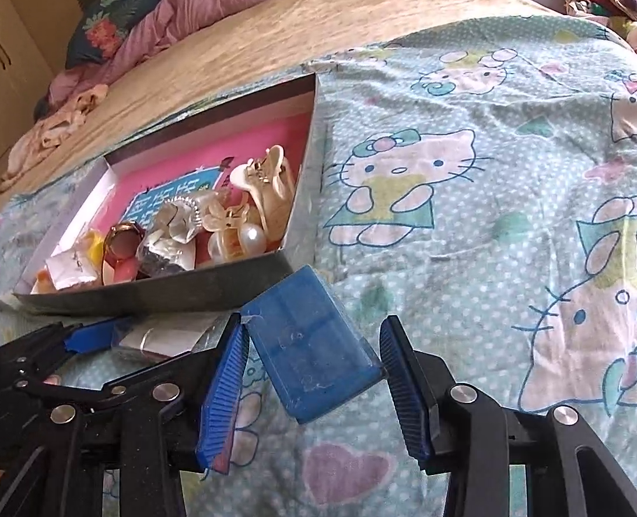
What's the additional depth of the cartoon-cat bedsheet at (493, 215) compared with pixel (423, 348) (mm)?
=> 31mm
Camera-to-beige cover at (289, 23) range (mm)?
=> 684mm
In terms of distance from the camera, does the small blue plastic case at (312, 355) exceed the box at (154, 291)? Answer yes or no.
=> no
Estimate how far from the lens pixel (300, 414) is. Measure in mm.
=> 96mm
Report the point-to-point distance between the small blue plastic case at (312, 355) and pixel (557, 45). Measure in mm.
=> 415mm
